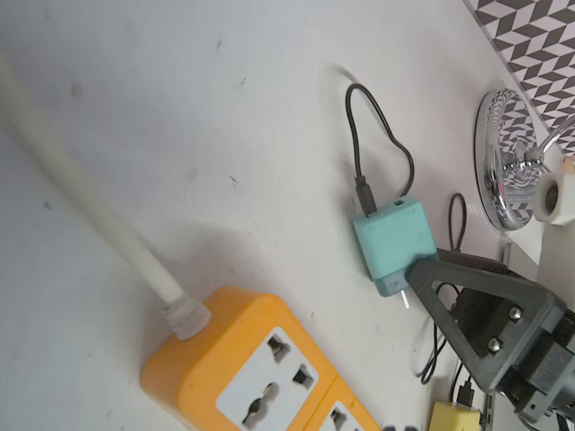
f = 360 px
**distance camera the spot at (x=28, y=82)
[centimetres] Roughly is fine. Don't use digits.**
fourteen centimetres

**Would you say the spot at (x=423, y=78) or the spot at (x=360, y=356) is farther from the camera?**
the spot at (x=423, y=78)

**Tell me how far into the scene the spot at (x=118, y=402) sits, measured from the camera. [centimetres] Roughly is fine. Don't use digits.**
fourteen centimetres

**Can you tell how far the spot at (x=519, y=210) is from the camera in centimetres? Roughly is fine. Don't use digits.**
thirty-five centimetres

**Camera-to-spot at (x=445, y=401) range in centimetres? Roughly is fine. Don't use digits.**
twenty-eight centimetres

